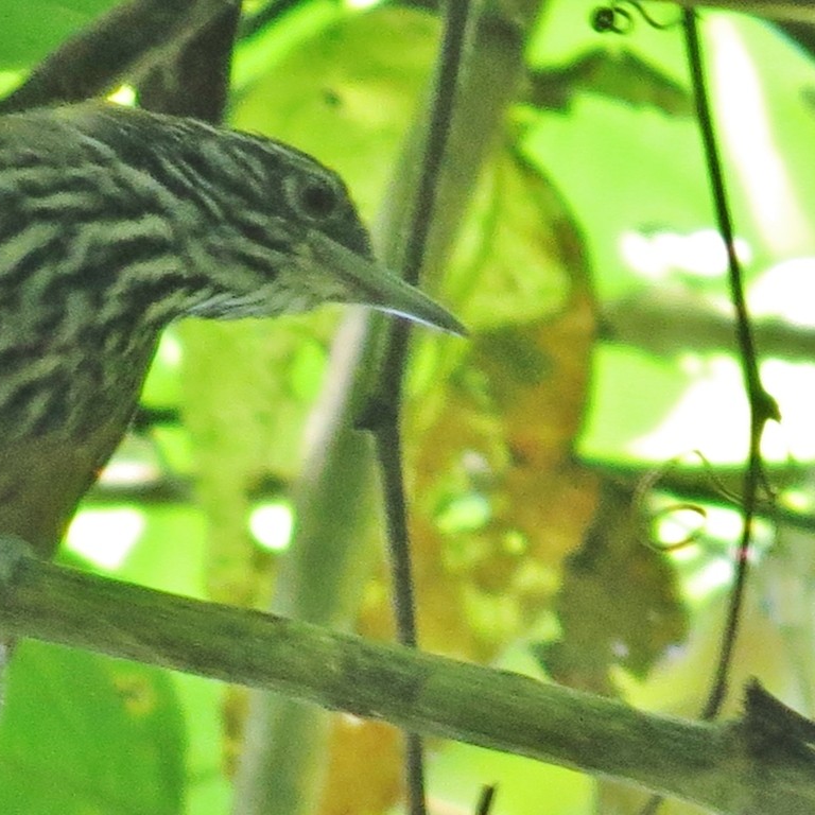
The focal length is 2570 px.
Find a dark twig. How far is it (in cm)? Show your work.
Pixel: (748, 361)
Endpoints: (688, 7), (715, 714)
Size in pixels = sqrt((715 - 688)^2 + (714 - 7)^2) = 708 px
Actual size: about 7.3 cm
Distance from the camera = focal length * actual size / size in pixels = 2570 * 7.3 / 708 = 26.5 cm
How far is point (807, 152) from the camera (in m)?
0.369
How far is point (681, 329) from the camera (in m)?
0.356
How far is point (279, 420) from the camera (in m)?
0.324
